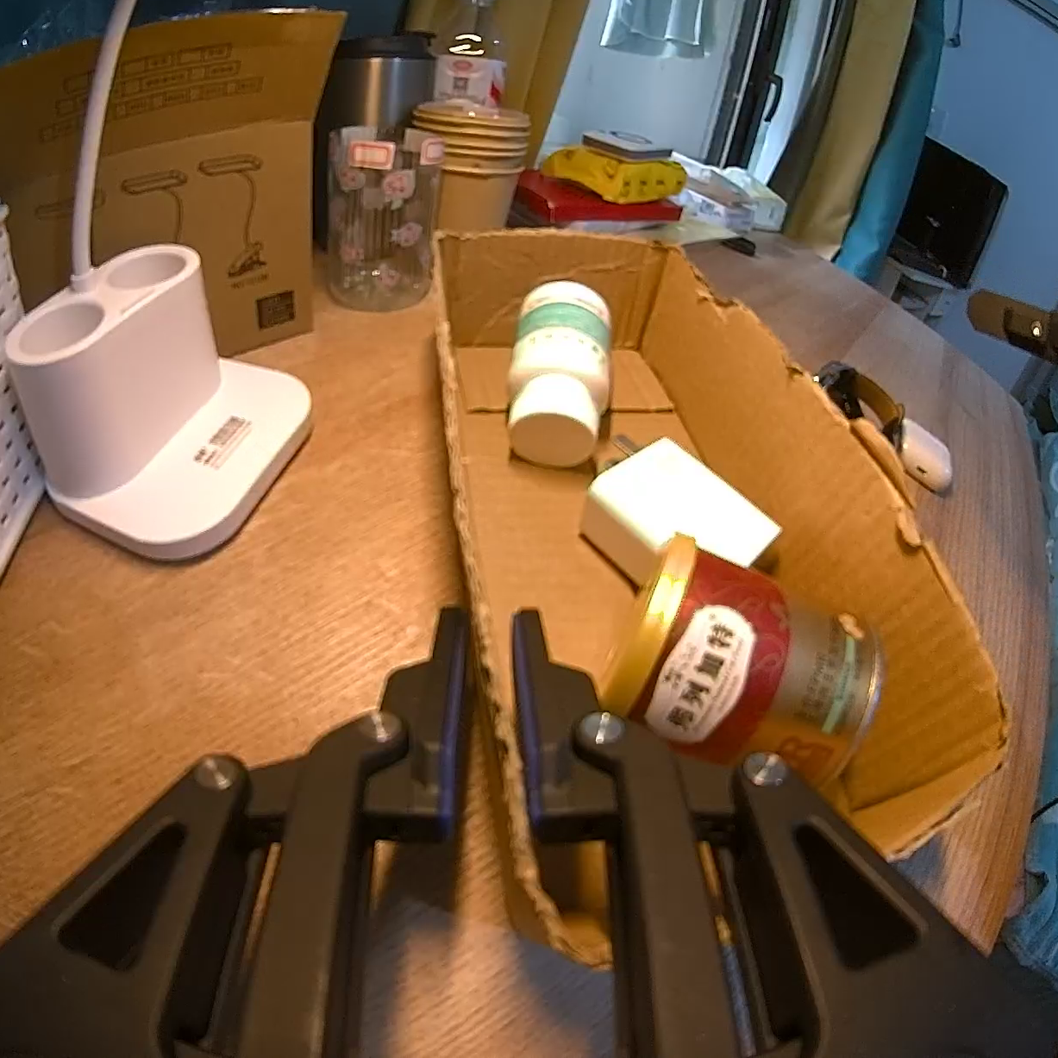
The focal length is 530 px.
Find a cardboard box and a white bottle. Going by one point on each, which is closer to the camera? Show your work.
Cardboard box: pixel (212, 102), depth ≈ 14.9 cm
White bottle: pixel (562, 366), depth ≈ 19.4 cm
Comparison: 14.9 < 19.4
Closer: cardboard box
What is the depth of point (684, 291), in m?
0.226
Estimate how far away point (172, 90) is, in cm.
13.2
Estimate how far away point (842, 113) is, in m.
0.718
